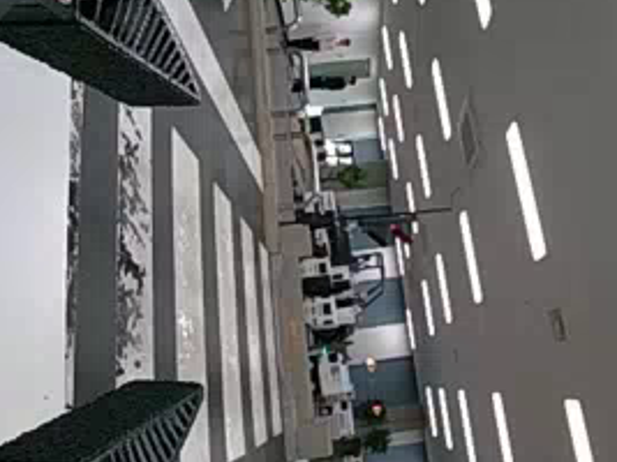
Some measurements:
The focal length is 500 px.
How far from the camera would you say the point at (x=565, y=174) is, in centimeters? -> Roughly 345.4 cm.
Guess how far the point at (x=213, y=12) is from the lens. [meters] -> 5.175 m or so.
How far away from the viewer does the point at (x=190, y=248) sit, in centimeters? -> It's 358.6 cm away.
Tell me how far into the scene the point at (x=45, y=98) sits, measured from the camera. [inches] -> Close to 25.3 in.
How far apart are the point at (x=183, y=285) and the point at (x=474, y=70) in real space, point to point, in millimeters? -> approx 4089 mm
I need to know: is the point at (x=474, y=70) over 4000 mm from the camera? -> Yep.
